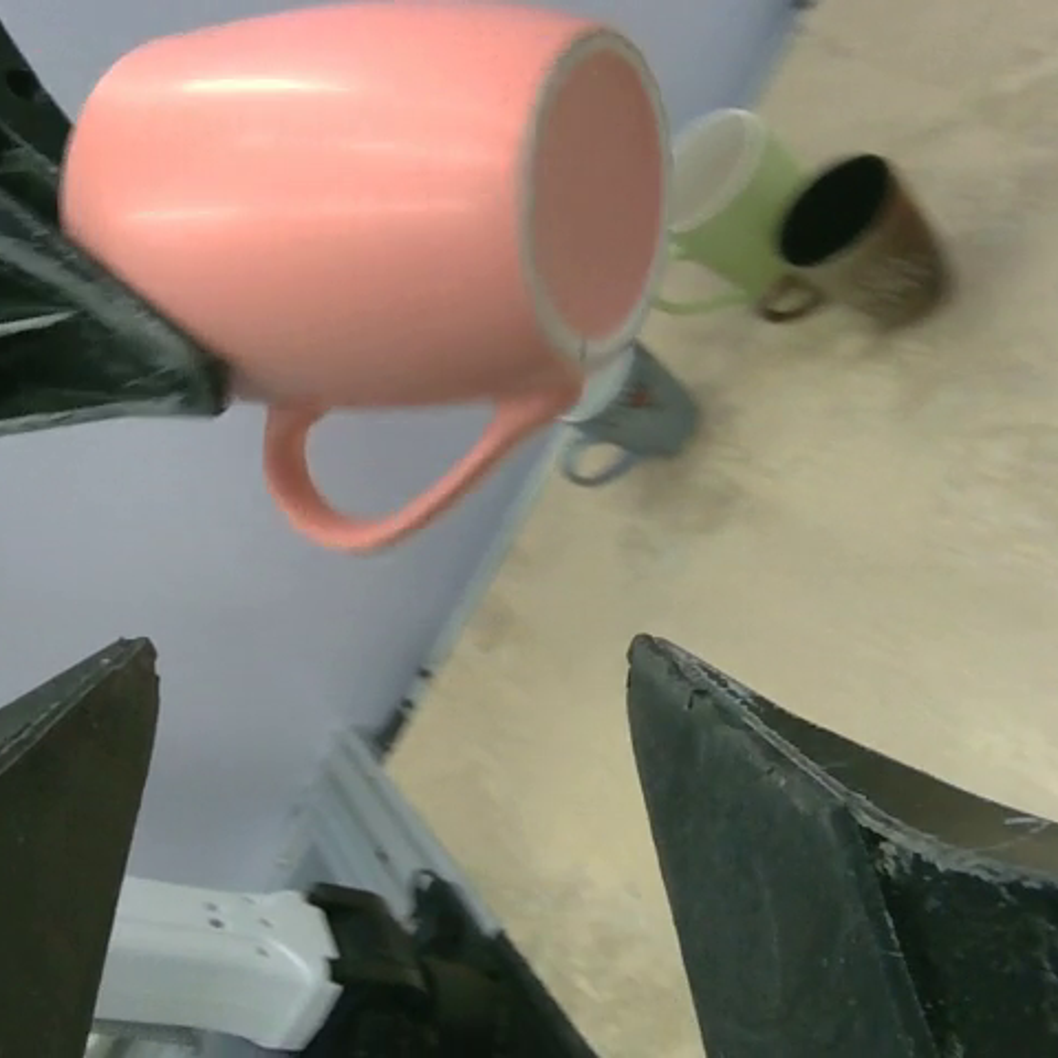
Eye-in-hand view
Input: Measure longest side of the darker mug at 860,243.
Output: About 9.5 cm
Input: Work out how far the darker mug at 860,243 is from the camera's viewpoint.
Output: About 47.1 cm
